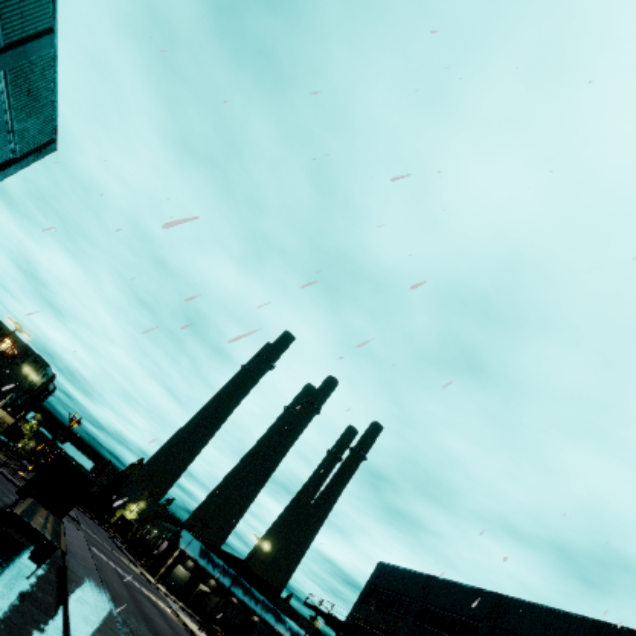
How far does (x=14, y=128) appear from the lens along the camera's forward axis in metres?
25.2

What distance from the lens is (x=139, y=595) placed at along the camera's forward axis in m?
39.0

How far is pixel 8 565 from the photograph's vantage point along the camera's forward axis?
56.8 ft

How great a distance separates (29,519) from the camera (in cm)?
1589

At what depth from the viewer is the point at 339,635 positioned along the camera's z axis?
147 ft

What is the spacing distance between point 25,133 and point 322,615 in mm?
43592

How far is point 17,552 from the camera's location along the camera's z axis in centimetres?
2035

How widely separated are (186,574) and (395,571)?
4652cm

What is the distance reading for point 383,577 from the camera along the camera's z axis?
46.8 m

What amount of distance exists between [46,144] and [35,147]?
59 cm

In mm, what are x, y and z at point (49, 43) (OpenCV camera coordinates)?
(-11350, -11629, 21946)

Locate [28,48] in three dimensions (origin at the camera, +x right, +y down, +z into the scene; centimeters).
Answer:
(-1184, -1104, 2122)

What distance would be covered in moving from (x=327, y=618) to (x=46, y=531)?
116ft

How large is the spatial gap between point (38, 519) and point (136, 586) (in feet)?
106

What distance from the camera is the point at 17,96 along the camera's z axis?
23.5m

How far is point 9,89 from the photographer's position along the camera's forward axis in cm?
2269

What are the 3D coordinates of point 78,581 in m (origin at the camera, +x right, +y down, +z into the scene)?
(-10.30, 11.52, 21.24)

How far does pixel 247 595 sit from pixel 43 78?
7821 centimetres
